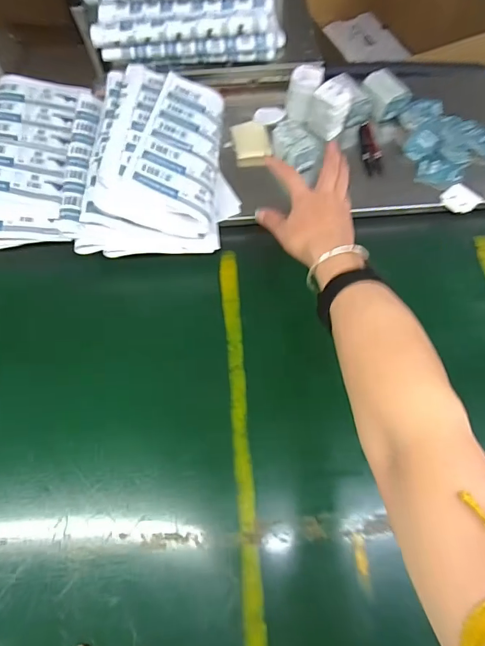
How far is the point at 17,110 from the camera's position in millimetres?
595

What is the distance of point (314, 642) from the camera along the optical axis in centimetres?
48.2

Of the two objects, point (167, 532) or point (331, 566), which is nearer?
point (167, 532)

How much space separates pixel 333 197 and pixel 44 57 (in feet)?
7.14

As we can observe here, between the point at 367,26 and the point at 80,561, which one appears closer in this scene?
the point at 80,561

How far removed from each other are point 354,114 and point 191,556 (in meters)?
0.62

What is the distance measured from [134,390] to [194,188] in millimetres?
280

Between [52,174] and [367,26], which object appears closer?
[52,174]

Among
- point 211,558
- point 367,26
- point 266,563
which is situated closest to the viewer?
point 211,558

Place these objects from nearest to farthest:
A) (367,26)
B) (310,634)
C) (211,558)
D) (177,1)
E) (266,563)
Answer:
(211,558) → (310,634) → (266,563) → (177,1) → (367,26)

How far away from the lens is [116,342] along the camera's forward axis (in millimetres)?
577

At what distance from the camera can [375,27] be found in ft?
4.74

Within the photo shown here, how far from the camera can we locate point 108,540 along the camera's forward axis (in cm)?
41.9

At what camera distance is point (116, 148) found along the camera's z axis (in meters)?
0.49

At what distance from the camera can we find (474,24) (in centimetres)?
114.2

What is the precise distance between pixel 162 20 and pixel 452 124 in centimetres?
44.7

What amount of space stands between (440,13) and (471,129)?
2.802ft

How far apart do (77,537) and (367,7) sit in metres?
1.89

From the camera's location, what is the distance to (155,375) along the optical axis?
0.59m

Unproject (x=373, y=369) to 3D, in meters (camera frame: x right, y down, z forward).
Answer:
(0.092, 0.033, 0.296)

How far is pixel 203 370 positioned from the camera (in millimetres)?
606

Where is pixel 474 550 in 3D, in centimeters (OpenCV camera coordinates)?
(11.1, 10.9, 20.1)

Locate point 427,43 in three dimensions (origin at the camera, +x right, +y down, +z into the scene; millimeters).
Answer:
(547, -830, 1285)
